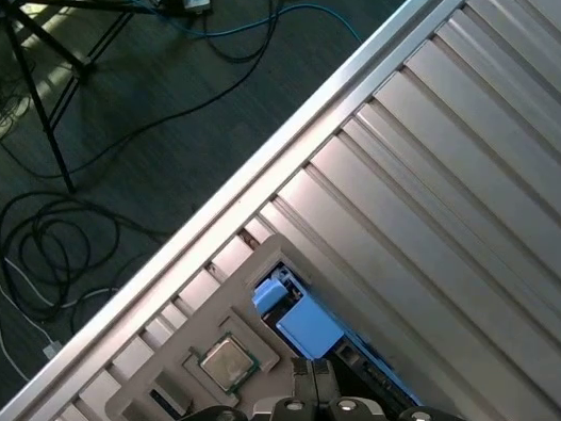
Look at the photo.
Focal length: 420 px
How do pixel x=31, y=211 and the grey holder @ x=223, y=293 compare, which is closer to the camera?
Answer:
the grey holder @ x=223, y=293
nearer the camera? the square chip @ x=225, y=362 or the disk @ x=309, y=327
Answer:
the disk
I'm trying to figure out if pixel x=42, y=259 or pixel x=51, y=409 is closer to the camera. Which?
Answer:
pixel x=51, y=409
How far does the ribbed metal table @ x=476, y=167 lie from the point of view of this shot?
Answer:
36.3 centimeters
